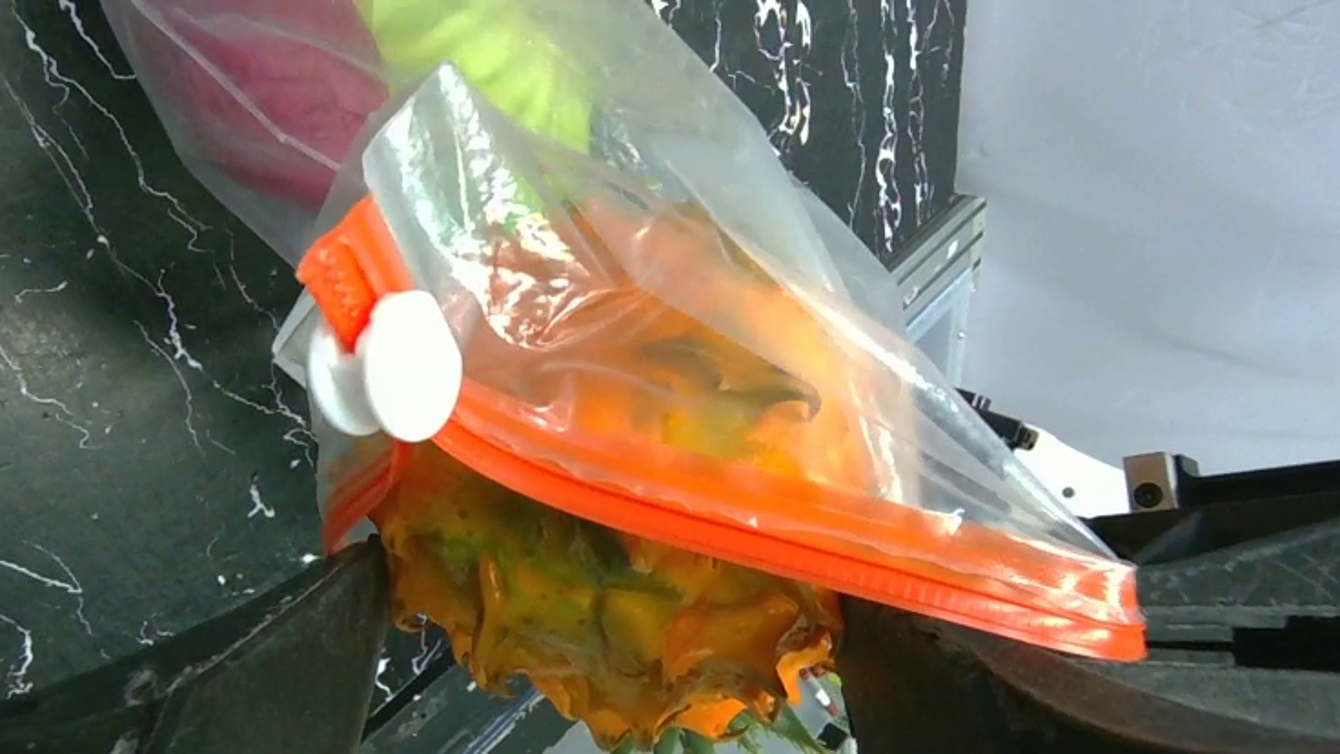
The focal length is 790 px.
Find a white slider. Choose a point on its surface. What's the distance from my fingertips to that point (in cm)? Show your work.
Where the fingertips would meet: at (601, 544), depth ≈ 14.9 cm
White slider: at (386, 383), depth ≈ 8.9 cm
Ahead = object depth − fingertip depth = 8.9 − 14.9 = -6.0 cm
Right of the fingertips ≈ -2.3 cm
Down from the fingertips ≈ -2.6 cm
Distance = √(ahead² + right² + down²) = √((-6.0)² + (-2.3)² + (-2.6)²) = 6.9 cm
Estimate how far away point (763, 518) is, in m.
0.10
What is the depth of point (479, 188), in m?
0.10
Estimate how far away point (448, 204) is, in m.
0.10
